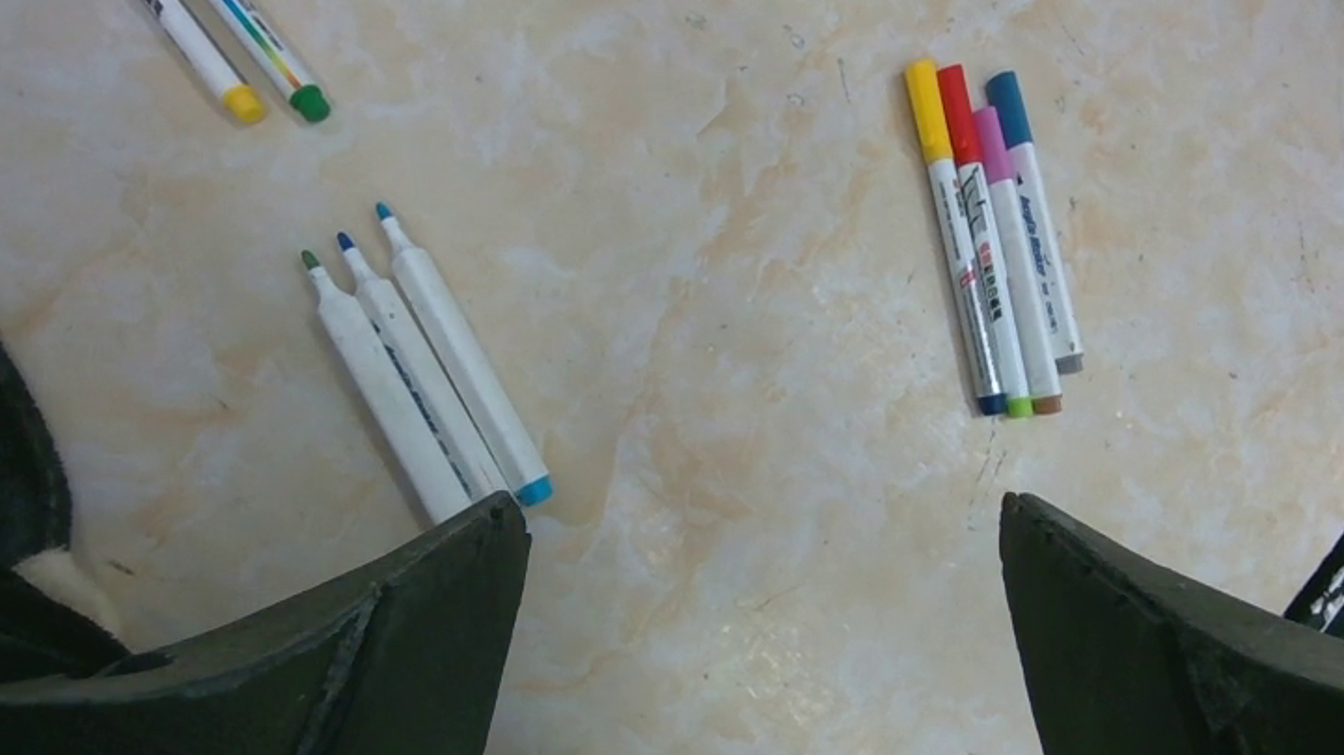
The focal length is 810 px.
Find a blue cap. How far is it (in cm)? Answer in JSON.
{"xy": [1003, 96], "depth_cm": 31.9}
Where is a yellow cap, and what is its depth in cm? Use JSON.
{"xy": [921, 71], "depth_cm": 30.7}
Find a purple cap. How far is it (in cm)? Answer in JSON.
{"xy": [998, 161], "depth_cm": 31.2}
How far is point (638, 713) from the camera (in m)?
0.272
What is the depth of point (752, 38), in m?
0.305
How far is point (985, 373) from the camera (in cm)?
30.4
